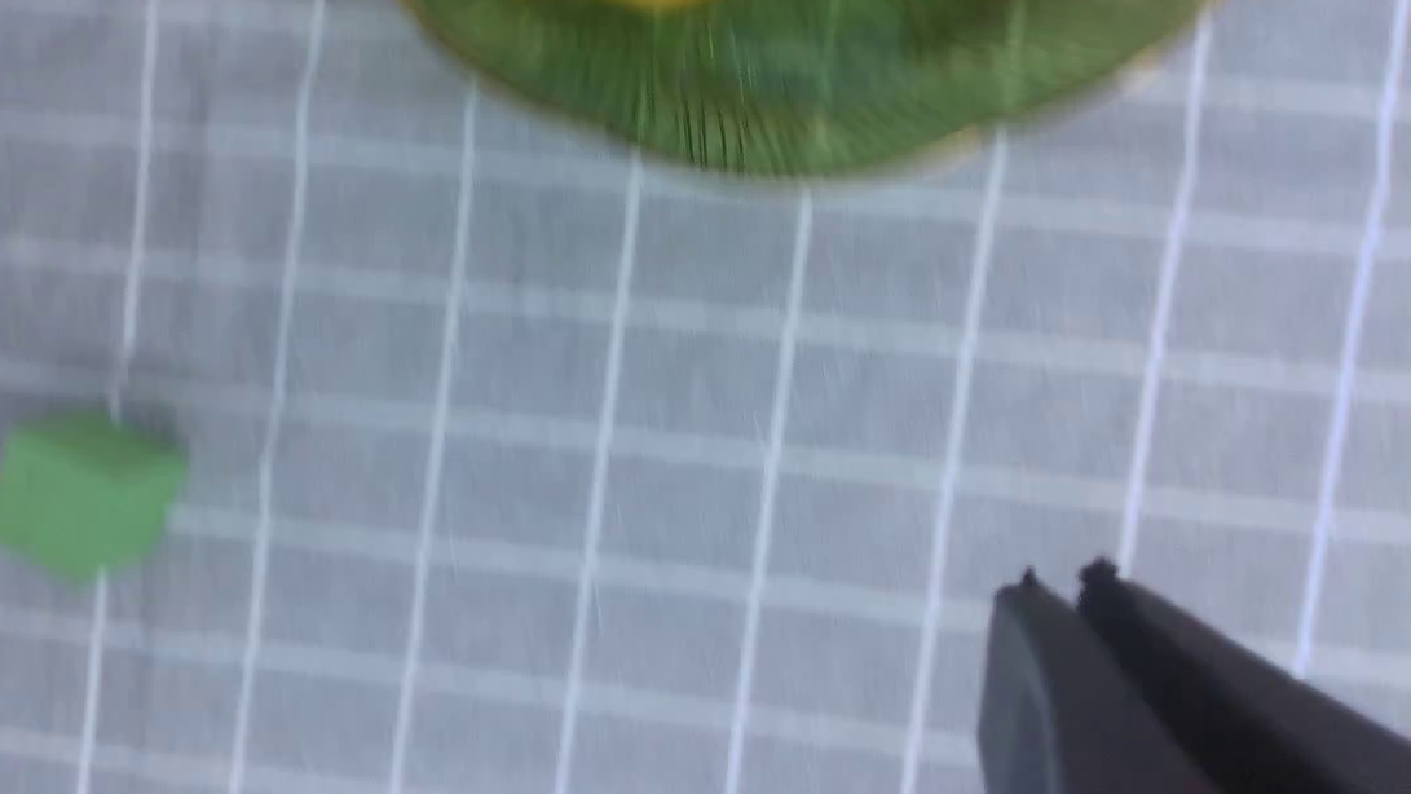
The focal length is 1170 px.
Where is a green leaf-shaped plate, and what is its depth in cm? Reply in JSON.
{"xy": [878, 47], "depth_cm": 29.3}
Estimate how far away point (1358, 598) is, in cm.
30.9
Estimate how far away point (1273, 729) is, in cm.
8.5
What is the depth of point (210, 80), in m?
0.35
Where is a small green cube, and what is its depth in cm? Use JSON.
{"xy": [86, 486], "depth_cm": 31.4}
